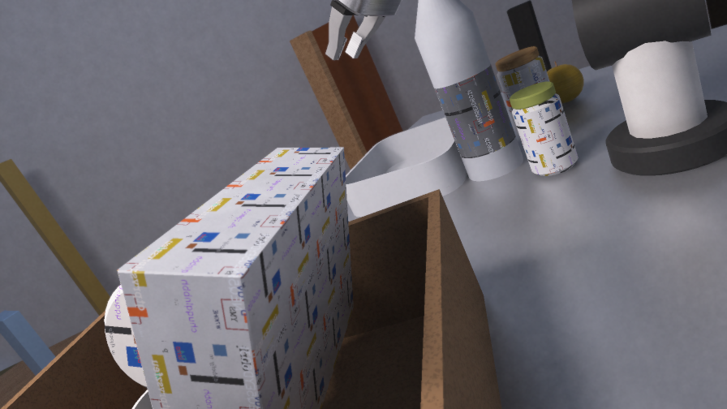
- How far does the spot at pixel [377, 153] lie from the point of view of this shot (millimetres)? Number only.
= 981
- Who's closer to the camera, the spot at pixel [481, 342] or the bin at [409, 178]?
= spot at pixel [481, 342]
- Is the spot at pixel [367, 260] nearer the camera than the box at [248, 290], or is it the reverse?
= box at [248, 290]
